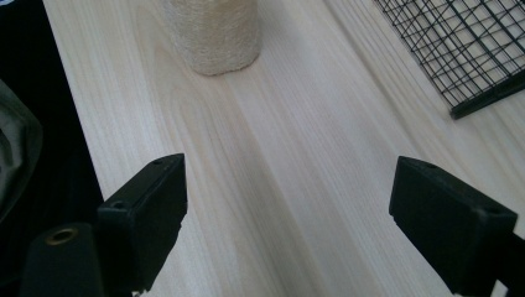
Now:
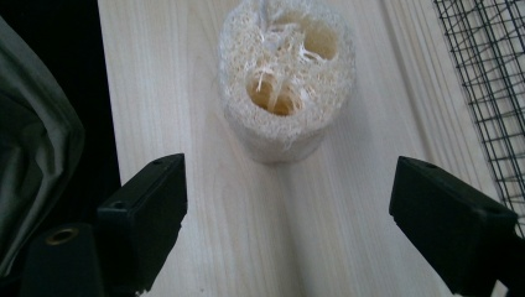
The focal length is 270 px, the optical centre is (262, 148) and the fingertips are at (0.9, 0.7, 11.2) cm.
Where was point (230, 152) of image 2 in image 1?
[182, 75]
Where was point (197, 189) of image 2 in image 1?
[156, 111]
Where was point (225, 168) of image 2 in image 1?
[179, 88]
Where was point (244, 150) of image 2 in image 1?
[193, 68]
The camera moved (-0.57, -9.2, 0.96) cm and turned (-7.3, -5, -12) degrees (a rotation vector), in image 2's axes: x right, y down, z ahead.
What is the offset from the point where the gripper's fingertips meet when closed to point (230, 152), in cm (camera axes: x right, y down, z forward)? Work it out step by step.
Match in image 1: (182, 75)
Lens distortion: small
With the camera's turn undone = (182, 75) rotated by (7.3, 5, 12) degrees = (225, 25)
Parallax in y = 25 - 152 = -127 px
Pixels from centre = 25 - 148 = -123 px
Depth = (focal length × move down - pixels from centre × move ahead) / parallax = (270 × (-9.2) - (-123) × 0.96) / (-127) = (-2484 - (-118.08)) / (-127) = -2365.92 / (-127) = 18.6 cm
Right of the camera = (x - centre x) × depth / focal length = (230 - 262) × 18.6 / 270 = -2.2 cm
Down from the camera = (y - centre y) × depth / focal length = (152 - 148) × 18.6 / 270 = 0.3 cm
Offset = (right, down, depth) - fingertips = (-2.2, 0.3, 18.6) - (0.9, 0.7, 11.2) = (-3.1, -0.4, 7.4) cm
Between the fingers? no
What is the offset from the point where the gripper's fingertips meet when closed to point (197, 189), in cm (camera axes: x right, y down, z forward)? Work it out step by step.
Match in image 1: (156, 111)
Lens distortion: small
With the camera's turn undone = (156, 111) rotated by (7.3, 5, 12) degrees = (193, 58)
Parallax in y = 58 - 189 = -131 px
Pixels from centre = 58 - 148 = -90 px
Depth = (focal length × move down - pixels from centre × move ahead) / parallax = (270 × (-9.2) - (-90) × 0.96) / (-131) = (-2484 - (-86.4)) / (-131) = -2397.6 / (-131) = 18.3 cm
Right of the camera = (x - centre x) × depth / focal length = (197 - 262) × 18.3 / 270 = -4.4 cm
Down from the camera = (y - centre y) × depth / focal length = (189 - 148) × 18.3 / 270 = 2.8 cm
Offset = (right, down, depth) - fingertips = (-4.4, 2.8, 18.3) - (0.9, 0.7, 11.2) = (-5.3, 2.1, 7.1) cm
Between the fingers? no
